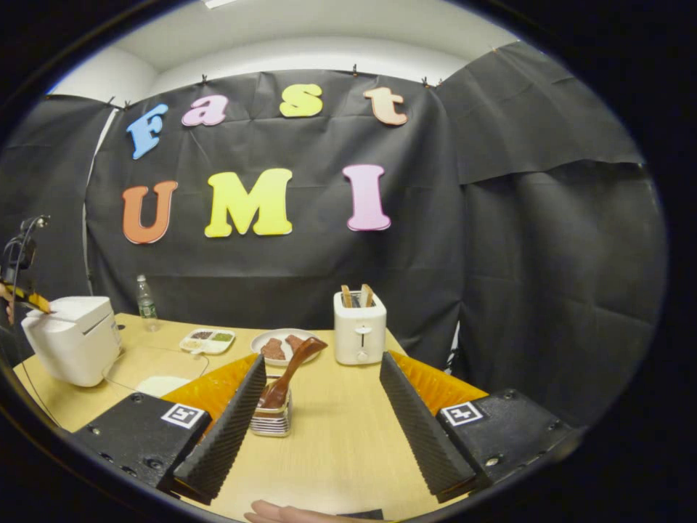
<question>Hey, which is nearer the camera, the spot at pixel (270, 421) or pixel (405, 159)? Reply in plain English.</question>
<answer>The spot at pixel (270, 421) is nearer the lens.</answer>
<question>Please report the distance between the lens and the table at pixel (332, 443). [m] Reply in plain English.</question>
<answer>0.265 metres.</answer>
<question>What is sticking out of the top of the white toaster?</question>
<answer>Slices of bread are sticking out of the top of the toaster.</answer>
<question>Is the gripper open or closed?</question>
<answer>It is open</answer>
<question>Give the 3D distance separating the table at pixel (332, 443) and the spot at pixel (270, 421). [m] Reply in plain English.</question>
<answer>About 0.108 metres.</answer>
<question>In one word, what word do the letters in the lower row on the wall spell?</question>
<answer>UMI</answer>
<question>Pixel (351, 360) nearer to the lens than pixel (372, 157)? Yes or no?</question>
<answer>yes</answer>
